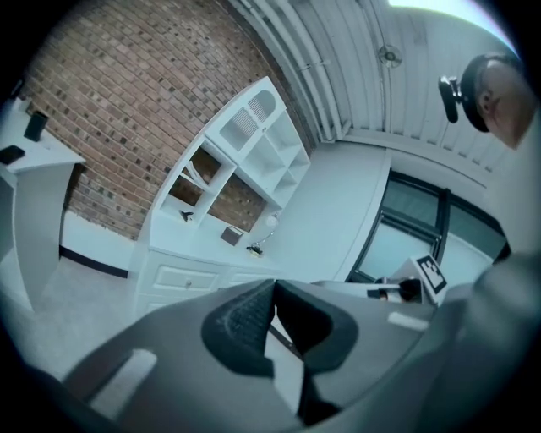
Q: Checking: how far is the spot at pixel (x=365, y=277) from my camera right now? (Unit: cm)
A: Depth: 116.0 cm.
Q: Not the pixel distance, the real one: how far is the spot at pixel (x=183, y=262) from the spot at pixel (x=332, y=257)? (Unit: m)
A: I'd say 1.227 m.
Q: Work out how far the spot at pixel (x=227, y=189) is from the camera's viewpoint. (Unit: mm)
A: It's 1176 mm away.
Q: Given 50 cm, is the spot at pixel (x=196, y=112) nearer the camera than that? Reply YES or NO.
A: NO
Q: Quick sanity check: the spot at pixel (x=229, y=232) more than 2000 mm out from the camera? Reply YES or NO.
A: NO
